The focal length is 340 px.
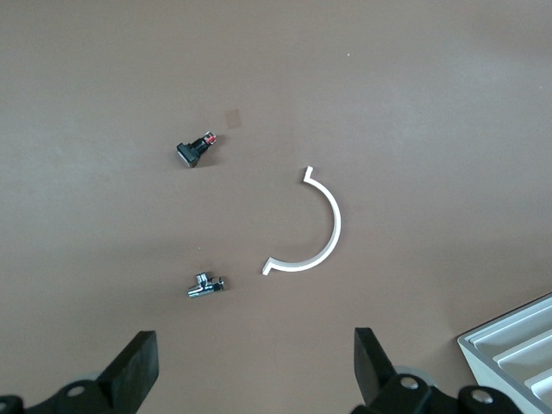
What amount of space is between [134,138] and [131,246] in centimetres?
18.1

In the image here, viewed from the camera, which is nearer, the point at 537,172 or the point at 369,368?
the point at 369,368

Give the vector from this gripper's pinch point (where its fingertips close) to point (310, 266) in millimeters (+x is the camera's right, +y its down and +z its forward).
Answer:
(63, 32, 396)

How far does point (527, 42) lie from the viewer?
0.542m

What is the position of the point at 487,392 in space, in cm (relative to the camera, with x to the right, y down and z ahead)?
(6.0, 5.2, 9.5)

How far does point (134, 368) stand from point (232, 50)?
52.1cm

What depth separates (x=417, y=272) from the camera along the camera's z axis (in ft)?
1.894

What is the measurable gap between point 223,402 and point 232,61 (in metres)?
0.590

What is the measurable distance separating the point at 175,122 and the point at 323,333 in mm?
439

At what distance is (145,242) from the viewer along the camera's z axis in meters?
0.566

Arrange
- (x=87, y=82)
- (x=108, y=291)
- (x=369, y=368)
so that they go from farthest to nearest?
(x=108, y=291) > (x=87, y=82) > (x=369, y=368)

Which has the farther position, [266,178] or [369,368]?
[266,178]

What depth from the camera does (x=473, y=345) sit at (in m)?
0.559

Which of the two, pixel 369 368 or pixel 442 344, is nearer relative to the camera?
pixel 369 368

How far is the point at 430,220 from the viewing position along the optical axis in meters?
0.569

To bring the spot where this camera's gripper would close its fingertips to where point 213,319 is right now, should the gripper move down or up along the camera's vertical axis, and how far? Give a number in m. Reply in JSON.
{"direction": "down", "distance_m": 0.127}

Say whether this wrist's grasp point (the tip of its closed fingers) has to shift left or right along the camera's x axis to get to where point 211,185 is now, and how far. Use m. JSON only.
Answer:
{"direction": "left", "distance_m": 0.101}

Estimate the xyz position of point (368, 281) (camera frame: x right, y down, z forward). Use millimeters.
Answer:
(156, 123, 578)

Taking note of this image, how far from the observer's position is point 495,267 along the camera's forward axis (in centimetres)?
57.8

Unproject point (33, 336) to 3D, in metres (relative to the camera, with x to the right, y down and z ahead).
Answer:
(-0.429, 0.220, 0.579)

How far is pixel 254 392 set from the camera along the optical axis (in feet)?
1.953

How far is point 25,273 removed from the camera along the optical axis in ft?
1.867

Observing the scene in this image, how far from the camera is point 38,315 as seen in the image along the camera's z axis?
576 mm

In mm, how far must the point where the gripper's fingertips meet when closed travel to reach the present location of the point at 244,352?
466

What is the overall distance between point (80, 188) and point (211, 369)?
38.6 cm

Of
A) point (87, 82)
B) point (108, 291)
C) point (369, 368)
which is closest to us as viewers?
point (369, 368)

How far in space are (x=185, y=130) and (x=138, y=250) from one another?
0.218 meters
